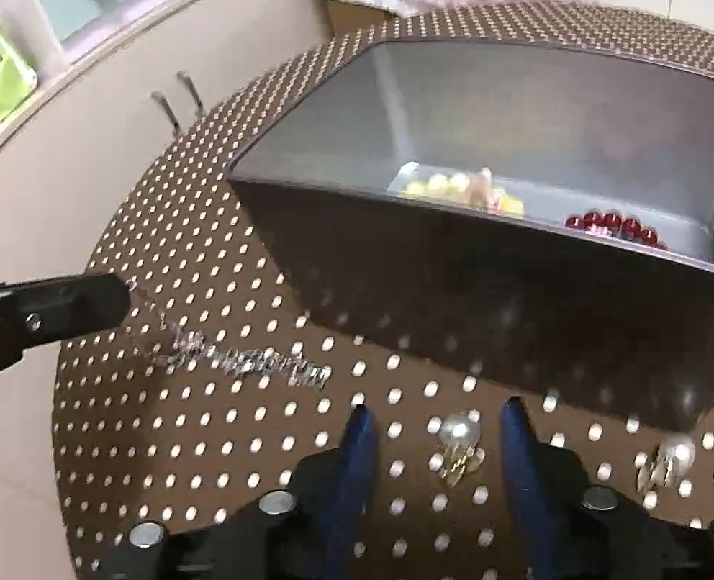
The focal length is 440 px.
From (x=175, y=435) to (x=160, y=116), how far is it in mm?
790

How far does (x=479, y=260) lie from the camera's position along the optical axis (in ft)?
0.293

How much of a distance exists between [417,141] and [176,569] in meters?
0.183

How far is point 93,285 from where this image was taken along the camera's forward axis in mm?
132

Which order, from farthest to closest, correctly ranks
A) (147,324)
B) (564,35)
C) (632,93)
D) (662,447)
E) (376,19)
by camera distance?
1. (376,19)
2. (564,35)
3. (147,324)
4. (632,93)
5. (662,447)

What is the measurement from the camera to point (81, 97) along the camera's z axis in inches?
24.10

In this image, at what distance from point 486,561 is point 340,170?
0.141 metres

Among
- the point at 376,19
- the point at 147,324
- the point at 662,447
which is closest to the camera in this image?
the point at 662,447

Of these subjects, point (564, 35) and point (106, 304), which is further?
point (564, 35)

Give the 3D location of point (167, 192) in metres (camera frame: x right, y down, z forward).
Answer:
(-0.126, -0.064, 0.270)

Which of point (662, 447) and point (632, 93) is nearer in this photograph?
point (662, 447)

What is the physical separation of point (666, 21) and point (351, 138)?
363mm

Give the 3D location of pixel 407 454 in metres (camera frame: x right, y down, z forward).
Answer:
(0.014, 0.049, 0.125)

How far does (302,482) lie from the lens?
0.274 feet

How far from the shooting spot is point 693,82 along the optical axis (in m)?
0.102

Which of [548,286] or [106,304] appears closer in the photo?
[548,286]

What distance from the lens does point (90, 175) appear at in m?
0.674

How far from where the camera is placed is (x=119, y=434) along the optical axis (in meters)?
0.161

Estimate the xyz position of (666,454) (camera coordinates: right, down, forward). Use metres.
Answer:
(0.081, 0.044, 0.092)

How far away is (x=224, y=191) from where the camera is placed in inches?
9.76

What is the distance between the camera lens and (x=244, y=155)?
0.410 feet

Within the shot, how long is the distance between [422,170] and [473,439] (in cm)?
12.7

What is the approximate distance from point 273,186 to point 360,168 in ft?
0.249
